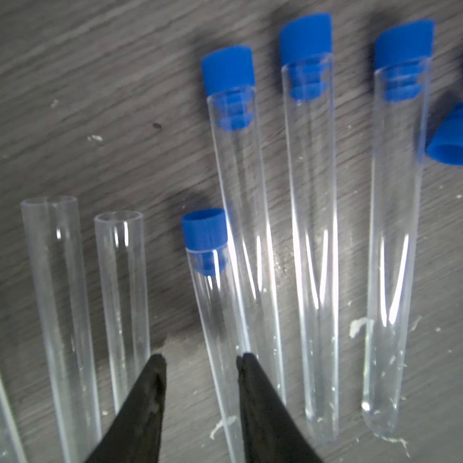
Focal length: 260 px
**Relative to the hand, does the test tube seen at (403, 55) fall on the left or right? Answer in a sentence.**
It's right for the test tube seen at (403, 55).

**What translation of the gripper, in its own frame, lands the fingertips on the blue stopper seen at (462, 137)? Roughly is fine. Answer in a sentence.**
It needs 9 cm right, 7 cm up and 3 cm forward.

**Estimate how far from the lens the test tube seen at (403, 55) is. Roughly is fine. Tell me briefly.**
8 cm from the camera.

**Should the arm shift up or down, in the image from its camera, to be aimed at the test tube seen at (403, 55)? Answer in a sentence.**
Shift up, then it points at the test tube seen at (403, 55).

